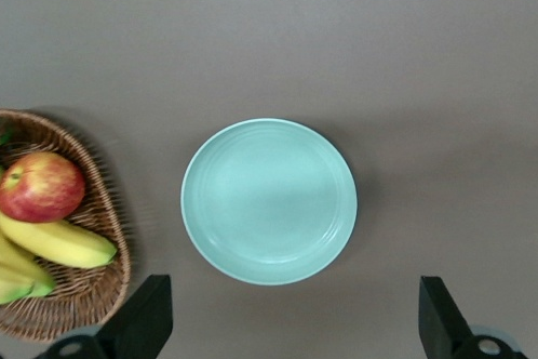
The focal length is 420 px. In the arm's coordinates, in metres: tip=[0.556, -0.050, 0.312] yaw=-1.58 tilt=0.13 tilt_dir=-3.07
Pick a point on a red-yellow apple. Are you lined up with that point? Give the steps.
Red-yellow apple: at (42, 186)
Going straight down, the gripper lands at: (311, 121)
Offset right in the picture ≈ -0.270 m
Offset up in the picture ≈ -0.046 m
Picture right, in the arm's axes = (cos(yaw), sin(yaw)) = (cos(-1.58), sin(-1.58)) = (-0.009, -1.000)
Picture up, in the arm's axes = (-sin(yaw), cos(yaw)) = (1.000, -0.009)
Move = offset right × picture right + offset up × picture up = -0.270 × (-0.009, -1.000) + (-0.046) × (1.000, -0.009) = (-0.044, 0.270) m
Target = tip + move = (0.556, -0.050) + (-0.044, 0.270) = (0.512, 0.220) m
Distance to move = √((-0.044)² + 0.270²) = 0.274 m
Lined up (within 0.02 m)? 0.274 ≥ 0.02, so no
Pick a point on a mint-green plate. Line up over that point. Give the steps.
Mint-green plate: at (270, 202)
Going straight down, the gripper lands at: (311, 121)
Offset right in the picture ≈ -0.050 m
Offset up in the picture ≈ -0.094 m
Picture right, in the arm's axes = (cos(yaw), sin(yaw)) = (cos(-1.58), sin(-1.58)) = (-0.009, -1.000)
Picture up, in the arm's axes = (-sin(yaw), cos(yaw)) = (1.000, -0.009)
Move = offset right × picture right + offset up × picture up = -0.050 × (-0.009, -1.000) + (-0.094) × (1.000, -0.009) = (-0.094, 0.051) m
Target = tip + move = (0.556, -0.050) + (-0.094, 0.051) = (0.462, 0.001) m
Distance to move = √((-0.094)² + 0.051²) = 0.107 m
Already lined up (within 0.02 m)? 0.107 ≥ 0.02, so no
